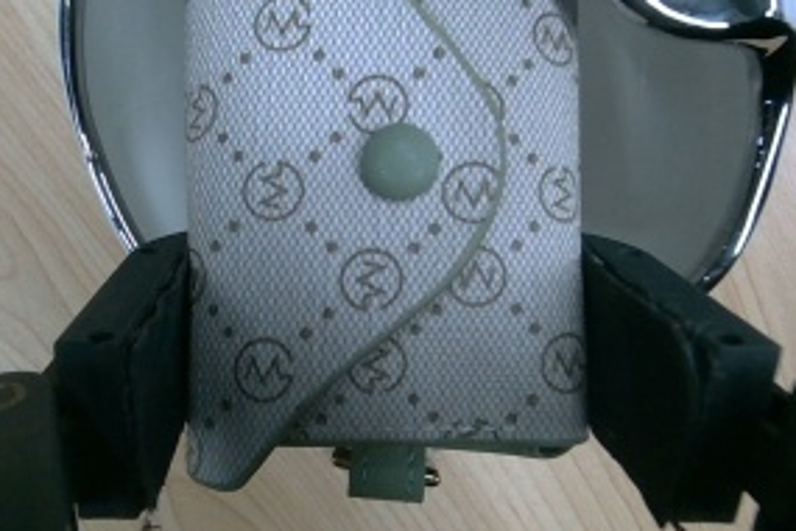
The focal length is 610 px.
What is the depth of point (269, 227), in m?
0.081
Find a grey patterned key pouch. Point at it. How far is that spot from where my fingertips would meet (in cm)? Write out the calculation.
Where the fingertips would meet: pixel (376, 269), depth ≈ 11.2 cm
Grey patterned key pouch: pixel (381, 48), depth ≈ 8.1 cm
Ahead = object depth - fingertip depth = 8.1 - 11.2 = -3.1 cm
Right of the fingertips ≈ -0.2 cm
Down from the fingertips ≈ -3.1 cm
Total distance = sqrt(ahead^2 + right^2 + down^2) = sqrt((-3.1)^2 + (-0.2)^2 + (-3.1)^2) = 4.4 cm
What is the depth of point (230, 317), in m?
0.081
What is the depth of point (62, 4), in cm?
10.2
